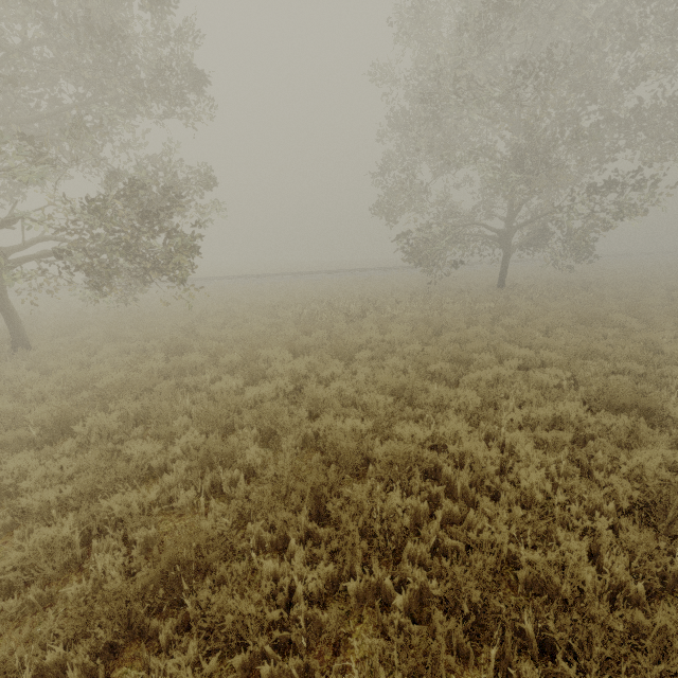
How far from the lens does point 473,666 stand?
282cm

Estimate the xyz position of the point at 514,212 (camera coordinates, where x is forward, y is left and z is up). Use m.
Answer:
(18.45, -9.54, 6.89)

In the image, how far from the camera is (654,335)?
378 inches

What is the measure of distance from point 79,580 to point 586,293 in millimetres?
20633

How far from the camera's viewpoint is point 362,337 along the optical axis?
1074cm

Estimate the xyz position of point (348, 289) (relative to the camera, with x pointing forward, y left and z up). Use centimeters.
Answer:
(2206, -59, 321)

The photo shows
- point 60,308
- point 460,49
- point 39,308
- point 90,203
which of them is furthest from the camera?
point 39,308

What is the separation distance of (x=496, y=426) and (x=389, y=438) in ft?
5.67

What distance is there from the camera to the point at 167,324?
1441 cm

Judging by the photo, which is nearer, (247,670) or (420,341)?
(247,670)

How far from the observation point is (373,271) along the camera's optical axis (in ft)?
105

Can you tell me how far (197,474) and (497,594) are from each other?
3.90m

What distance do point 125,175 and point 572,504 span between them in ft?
41.1

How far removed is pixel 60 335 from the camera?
13039 millimetres

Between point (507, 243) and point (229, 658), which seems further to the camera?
point (507, 243)

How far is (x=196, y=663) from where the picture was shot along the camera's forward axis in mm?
2910

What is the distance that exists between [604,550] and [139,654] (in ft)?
14.6

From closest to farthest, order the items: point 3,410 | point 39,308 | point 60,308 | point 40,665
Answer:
point 40,665
point 3,410
point 60,308
point 39,308

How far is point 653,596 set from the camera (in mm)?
3287

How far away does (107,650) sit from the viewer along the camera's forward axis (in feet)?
9.52

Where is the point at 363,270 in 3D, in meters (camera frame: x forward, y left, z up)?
(32.41, -2.38, 6.53)

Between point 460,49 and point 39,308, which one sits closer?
point 460,49

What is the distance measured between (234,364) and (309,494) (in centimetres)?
558
